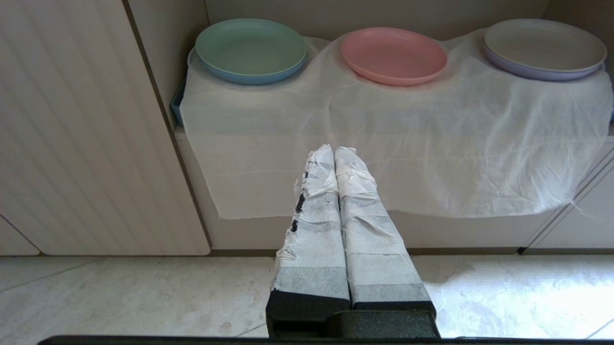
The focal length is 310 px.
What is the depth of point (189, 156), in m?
0.560
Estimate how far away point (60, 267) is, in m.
0.785
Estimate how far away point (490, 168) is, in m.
0.566
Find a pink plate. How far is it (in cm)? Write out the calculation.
Location: (393, 55)
Opposite edges: (341, 48), (445, 65)
Size in the image = √((445 - 341)² + (65 - 48)²) = 105 px
Physical size ≈ 19.5 cm
Distance = focal length × physical size / size in the image = 310 × 19.5 / 105 = 57.6 cm
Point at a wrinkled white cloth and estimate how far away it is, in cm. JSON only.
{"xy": [476, 142], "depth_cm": 54.1}
